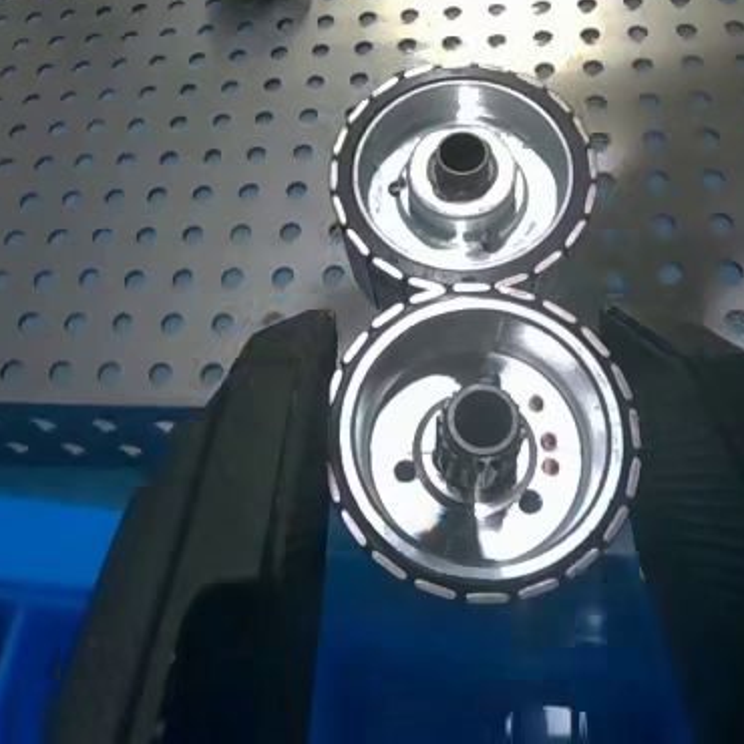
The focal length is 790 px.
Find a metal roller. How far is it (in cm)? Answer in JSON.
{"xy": [487, 467], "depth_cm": 9.3}
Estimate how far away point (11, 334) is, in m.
0.225
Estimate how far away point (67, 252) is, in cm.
23.7
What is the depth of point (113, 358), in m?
0.215
